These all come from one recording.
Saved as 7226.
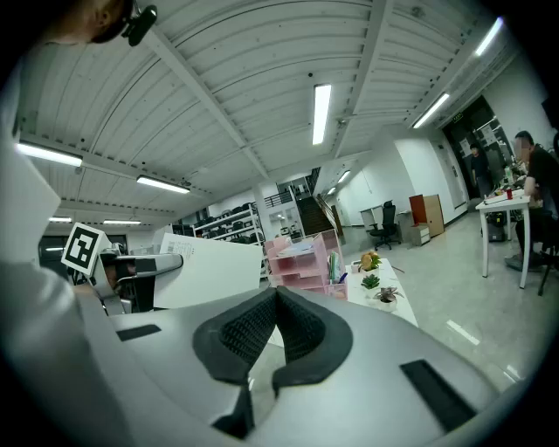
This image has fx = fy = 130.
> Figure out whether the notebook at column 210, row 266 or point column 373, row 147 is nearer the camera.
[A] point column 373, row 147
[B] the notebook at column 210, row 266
[B] the notebook at column 210, row 266
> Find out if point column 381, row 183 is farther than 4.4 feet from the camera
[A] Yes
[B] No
[A] Yes
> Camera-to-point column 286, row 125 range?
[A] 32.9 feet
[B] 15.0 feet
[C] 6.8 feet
[C] 6.8 feet
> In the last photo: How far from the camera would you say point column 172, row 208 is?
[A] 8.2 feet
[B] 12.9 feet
[B] 12.9 feet
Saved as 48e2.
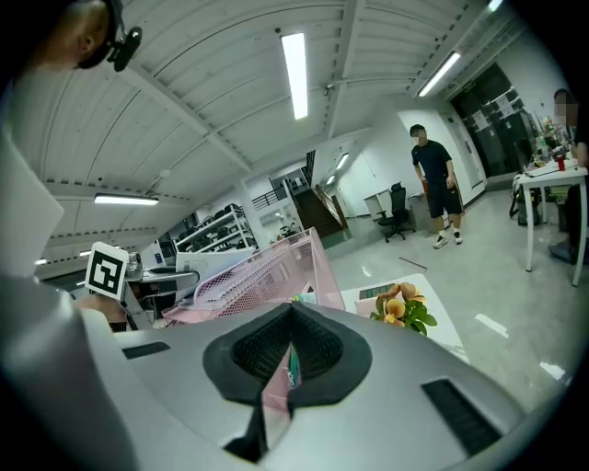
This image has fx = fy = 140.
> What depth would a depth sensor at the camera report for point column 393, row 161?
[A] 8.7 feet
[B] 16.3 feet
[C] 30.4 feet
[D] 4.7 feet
[A] 8.7 feet
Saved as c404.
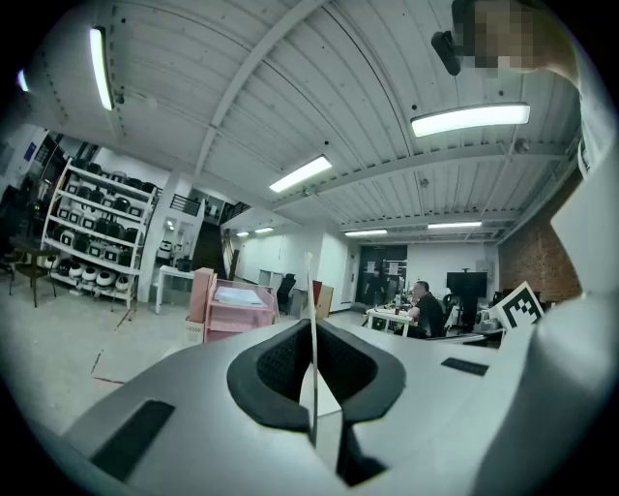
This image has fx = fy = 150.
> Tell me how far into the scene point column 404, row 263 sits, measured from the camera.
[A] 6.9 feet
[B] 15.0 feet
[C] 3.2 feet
[B] 15.0 feet
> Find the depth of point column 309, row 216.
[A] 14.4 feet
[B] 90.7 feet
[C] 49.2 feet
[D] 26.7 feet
[A] 14.4 feet
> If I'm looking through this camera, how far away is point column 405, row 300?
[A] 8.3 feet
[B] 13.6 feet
[A] 8.3 feet
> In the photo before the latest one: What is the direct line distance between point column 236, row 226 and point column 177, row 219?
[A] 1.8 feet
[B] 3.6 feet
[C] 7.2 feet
[C] 7.2 feet
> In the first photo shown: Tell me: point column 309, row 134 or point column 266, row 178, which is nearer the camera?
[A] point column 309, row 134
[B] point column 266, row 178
[A] point column 309, row 134
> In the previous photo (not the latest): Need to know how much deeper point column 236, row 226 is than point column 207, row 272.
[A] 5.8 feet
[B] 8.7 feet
[B] 8.7 feet
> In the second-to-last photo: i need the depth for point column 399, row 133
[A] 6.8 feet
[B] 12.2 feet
[A] 6.8 feet
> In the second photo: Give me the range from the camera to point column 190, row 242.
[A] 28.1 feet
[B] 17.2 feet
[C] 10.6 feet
[C] 10.6 feet
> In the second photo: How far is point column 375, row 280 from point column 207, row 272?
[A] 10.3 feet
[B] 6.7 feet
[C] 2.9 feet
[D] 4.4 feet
[B] 6.7 feet
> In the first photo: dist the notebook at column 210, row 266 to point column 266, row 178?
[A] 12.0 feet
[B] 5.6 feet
[A] 12.0 feet
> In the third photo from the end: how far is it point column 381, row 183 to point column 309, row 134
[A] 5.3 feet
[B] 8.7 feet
[B] 8.7 feet
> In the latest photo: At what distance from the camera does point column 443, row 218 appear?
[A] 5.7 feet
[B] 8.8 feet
[B] 8.8 feet
